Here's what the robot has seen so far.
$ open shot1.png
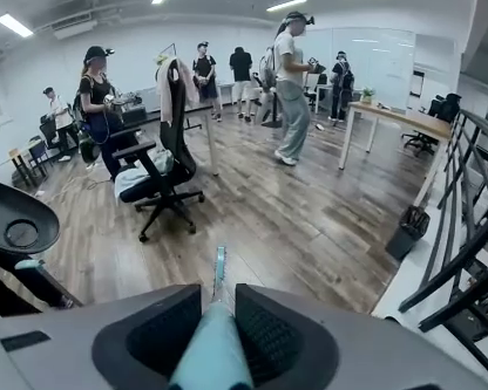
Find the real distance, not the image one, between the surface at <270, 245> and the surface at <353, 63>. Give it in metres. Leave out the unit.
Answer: 5.08
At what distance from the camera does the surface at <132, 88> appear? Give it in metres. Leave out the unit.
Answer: 3.63
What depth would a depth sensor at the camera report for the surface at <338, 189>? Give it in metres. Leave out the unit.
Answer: 1.71
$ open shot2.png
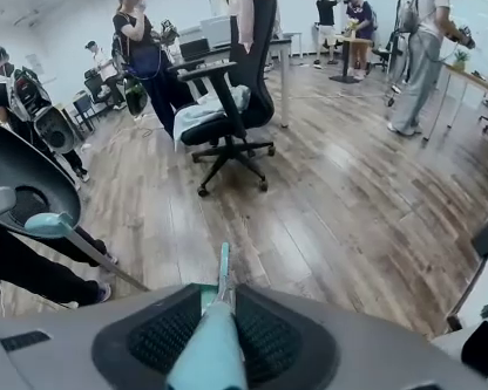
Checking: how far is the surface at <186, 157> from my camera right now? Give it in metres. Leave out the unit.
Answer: 1.51
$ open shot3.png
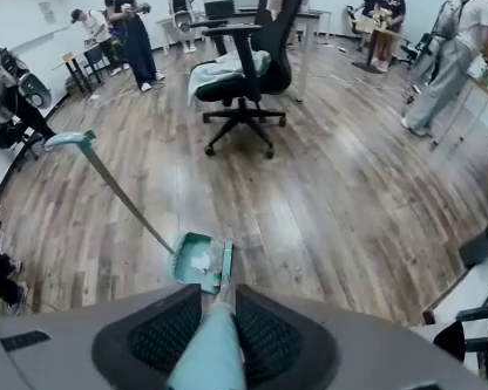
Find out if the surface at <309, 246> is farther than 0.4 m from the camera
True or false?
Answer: True
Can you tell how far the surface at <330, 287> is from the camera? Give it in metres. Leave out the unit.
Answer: 0.72
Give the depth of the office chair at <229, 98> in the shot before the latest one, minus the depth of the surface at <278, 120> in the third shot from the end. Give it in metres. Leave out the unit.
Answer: -2.96
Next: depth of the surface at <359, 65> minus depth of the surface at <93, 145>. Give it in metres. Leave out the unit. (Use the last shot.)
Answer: 1.07
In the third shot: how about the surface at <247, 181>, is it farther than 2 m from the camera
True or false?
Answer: False
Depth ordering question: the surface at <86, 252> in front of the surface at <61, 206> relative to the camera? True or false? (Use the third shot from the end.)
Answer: True
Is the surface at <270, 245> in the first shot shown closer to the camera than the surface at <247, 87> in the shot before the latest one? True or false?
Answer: False
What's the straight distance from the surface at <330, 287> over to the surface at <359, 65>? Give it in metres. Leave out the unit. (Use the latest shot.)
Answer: 3.50
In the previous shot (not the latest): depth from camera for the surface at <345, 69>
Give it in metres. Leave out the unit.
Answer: 2.54
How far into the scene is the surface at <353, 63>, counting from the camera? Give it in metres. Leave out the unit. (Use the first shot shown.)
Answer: 3.56
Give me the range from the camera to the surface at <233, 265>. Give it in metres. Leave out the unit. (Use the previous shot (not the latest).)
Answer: 0.83
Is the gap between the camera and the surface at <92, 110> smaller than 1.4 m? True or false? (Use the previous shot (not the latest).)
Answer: False
